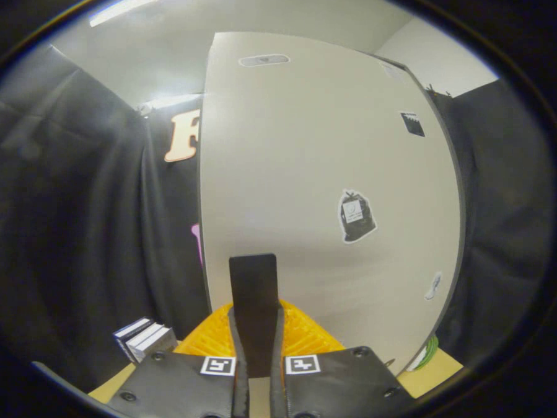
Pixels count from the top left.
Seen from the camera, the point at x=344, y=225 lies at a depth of 180 millimetres.
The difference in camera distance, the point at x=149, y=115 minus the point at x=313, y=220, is 755 millimetres.
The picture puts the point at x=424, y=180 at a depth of 196 millimetres.
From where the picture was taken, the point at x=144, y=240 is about 799 millimetres away.
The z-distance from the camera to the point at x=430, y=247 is 190 millimetres.
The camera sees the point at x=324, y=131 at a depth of 189 millimetres.
